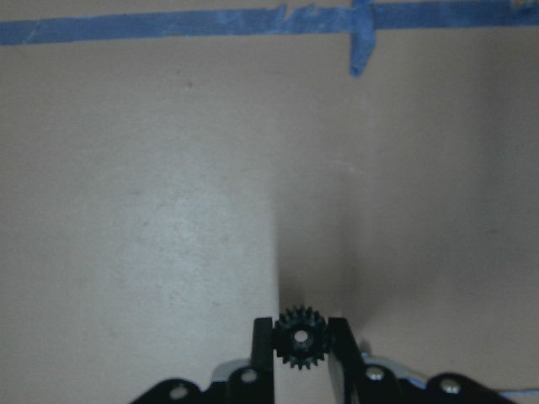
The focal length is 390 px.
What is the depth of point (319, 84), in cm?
15.8
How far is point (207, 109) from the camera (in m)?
0.164
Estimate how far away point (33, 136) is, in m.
0.175
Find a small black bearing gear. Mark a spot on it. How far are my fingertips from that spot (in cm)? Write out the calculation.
Where the fingertips would meet: at (300, 342), depth ≈ 16.0 cm
Small black bearing gear: at (301, 336), depth ≈ 14.8 cm
Forward = object depth - fingertip depth = 14.8 - 16.0 = -1.2 cm
Right of the fingertips ≈ 0.0 cm
Down from the fingertips ≈ -0.7 cm
Total distance = sqrt(forward^2 + right^2 + down^2) = sqrt((-1.2)^2 + 0.0^2 + (-0.7)^2) = 1.4 cm
